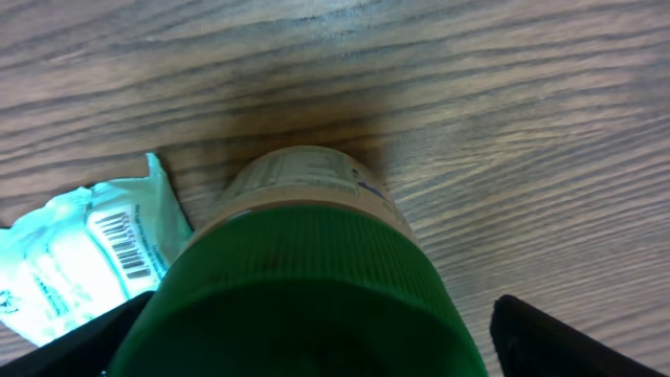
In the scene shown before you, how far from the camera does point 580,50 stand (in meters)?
0.119

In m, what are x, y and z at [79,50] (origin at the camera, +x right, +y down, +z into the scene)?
(-0.083, -0.045, 0.110)

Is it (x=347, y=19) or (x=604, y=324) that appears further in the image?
(x=604, y=324)

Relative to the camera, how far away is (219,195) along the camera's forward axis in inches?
5.05

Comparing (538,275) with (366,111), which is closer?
(366,111)

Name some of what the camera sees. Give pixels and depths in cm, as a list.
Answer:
- barcode (120, 246): 11.3 cm
- dark green ribbed cap (305, 283): 5.4 cm

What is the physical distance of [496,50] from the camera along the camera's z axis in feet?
0.387

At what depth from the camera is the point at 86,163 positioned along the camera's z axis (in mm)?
122

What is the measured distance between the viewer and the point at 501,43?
0.384ft

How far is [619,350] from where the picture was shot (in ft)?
0.539

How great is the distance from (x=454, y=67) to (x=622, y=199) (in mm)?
92

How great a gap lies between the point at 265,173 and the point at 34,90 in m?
0.087

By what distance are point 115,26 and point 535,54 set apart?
142 millimetres

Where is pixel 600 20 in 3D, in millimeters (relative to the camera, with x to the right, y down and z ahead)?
(93, -58, 117)

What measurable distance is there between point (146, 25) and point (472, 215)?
136 millimetres

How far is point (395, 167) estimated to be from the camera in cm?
12.9

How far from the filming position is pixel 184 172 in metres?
0.125

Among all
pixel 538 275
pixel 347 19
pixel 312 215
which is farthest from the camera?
pixel 538 275
